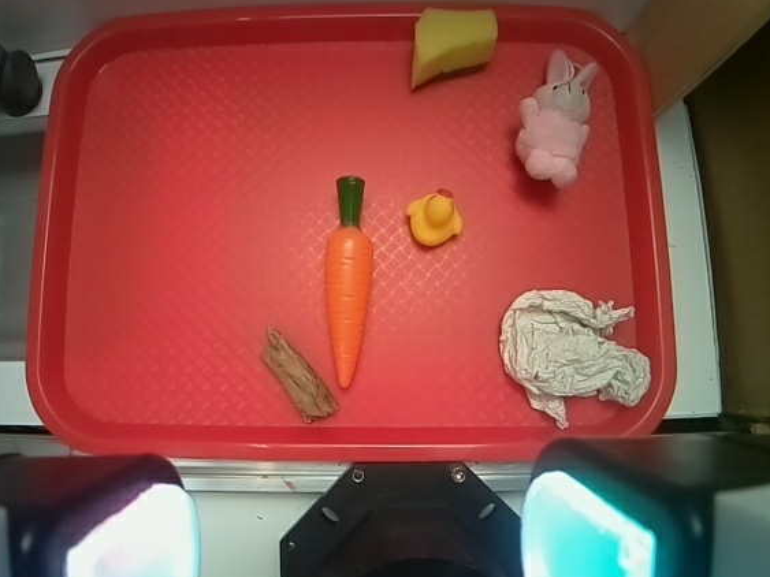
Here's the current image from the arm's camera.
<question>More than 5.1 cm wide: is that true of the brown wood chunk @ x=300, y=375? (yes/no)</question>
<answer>No.</answer>
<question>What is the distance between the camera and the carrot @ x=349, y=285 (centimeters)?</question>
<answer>About 27.6 cm.</answer>
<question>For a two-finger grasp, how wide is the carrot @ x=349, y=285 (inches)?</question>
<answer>roughly 1.1 in</answer>
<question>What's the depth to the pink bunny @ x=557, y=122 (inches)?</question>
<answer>10.7 in from the camera.</answer>
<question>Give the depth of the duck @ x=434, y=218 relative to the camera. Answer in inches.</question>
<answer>Roughly 11.0 in from the viewpoint.</answer>
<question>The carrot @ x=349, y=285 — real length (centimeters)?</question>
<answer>Somewhere around 13.0 cm.</answer>
